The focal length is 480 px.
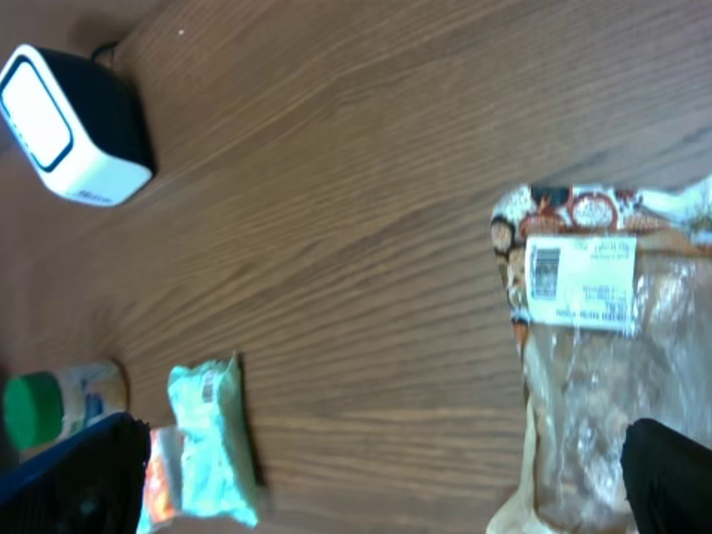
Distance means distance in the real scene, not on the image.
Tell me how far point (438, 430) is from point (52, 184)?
1.323 feet

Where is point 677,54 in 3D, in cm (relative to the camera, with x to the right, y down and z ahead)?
(14.2, -9.4, 20.0)

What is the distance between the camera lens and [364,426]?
0.32m

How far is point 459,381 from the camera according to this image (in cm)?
27.4

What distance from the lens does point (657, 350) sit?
0.657 feet

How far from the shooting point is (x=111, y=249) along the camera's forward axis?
52.0 centimetres

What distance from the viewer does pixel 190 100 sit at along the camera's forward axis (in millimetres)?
425

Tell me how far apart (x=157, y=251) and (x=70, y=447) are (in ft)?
1.35

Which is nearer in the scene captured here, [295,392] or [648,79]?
[648,79]

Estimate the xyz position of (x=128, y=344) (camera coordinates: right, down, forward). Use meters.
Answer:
(-0.229, 0.079, 0.506)

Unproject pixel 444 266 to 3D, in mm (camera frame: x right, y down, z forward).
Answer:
(52, 0, 277)

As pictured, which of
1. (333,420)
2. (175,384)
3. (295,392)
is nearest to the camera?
(333,420)

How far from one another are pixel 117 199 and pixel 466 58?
37.4 cm

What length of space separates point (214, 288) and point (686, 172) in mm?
343

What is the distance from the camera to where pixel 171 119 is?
1.454 feet

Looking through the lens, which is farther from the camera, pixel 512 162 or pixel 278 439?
pixel 278 439

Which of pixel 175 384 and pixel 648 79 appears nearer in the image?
pixel 648 79

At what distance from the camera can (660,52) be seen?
20.4 cm

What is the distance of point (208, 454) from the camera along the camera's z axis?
1.253 feet

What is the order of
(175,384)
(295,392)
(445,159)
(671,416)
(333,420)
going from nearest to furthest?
1. (671,416)
2. (445,159)
3. (333,420)
4. (295,392)
5. (175,384)

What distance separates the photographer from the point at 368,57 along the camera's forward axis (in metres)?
0.30

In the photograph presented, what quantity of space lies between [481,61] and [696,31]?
10.1 cm

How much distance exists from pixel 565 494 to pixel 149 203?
42.1 cm
